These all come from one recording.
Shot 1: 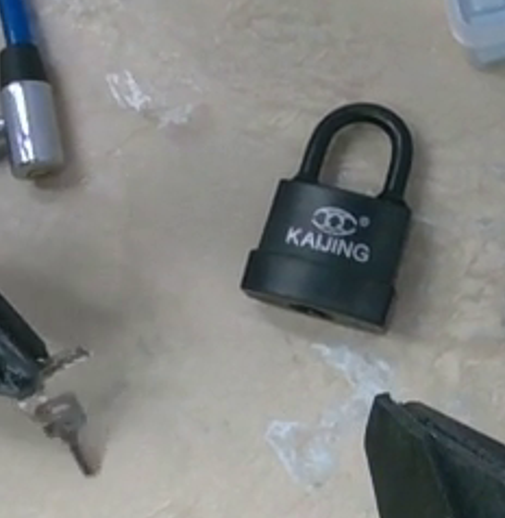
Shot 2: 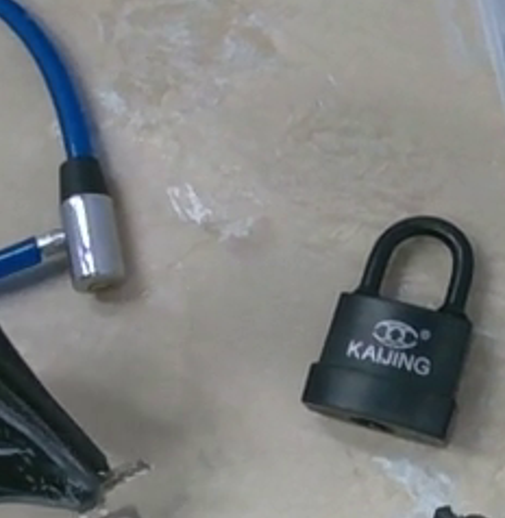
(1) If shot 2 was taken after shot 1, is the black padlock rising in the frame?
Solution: no
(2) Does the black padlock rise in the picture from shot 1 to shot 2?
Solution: no
